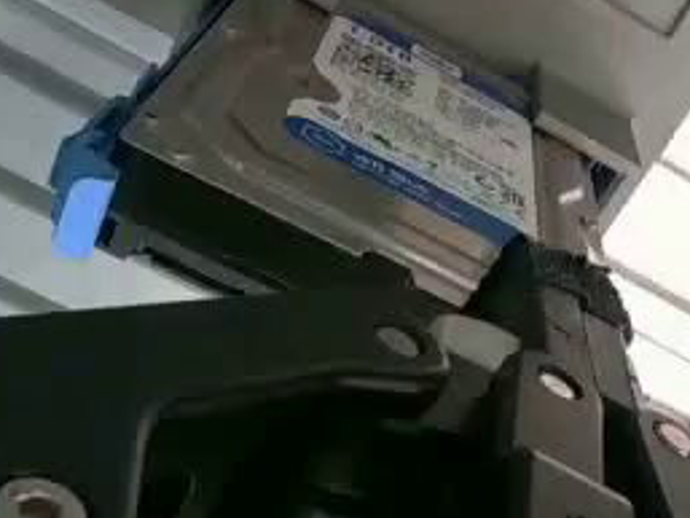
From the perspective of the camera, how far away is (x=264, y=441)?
102mm

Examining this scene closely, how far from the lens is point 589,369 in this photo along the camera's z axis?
134 millimetres

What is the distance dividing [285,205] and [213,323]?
0.09 metres

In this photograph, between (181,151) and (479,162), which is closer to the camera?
(181,151)

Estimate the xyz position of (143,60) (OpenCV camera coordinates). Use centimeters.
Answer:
(-6.1, -6.0, 34.6)

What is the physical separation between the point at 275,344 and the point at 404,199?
11.4cm

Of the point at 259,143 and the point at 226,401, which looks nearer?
the point at 226,401

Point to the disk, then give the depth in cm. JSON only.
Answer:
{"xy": [377, 135], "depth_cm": 23.5}

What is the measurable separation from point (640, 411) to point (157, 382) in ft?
0.20

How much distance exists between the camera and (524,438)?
0.10 metres

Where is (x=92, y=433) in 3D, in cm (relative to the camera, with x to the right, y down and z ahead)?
(-1.9, 1.3, 8.3)

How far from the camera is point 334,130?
227 mm

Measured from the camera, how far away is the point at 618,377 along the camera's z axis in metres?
0.13

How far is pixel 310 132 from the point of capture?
220 mm

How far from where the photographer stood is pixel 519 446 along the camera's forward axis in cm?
9.9

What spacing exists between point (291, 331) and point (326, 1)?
192mm

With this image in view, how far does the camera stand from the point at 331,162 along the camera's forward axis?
212 millimetres

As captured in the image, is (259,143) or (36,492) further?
(259,143)
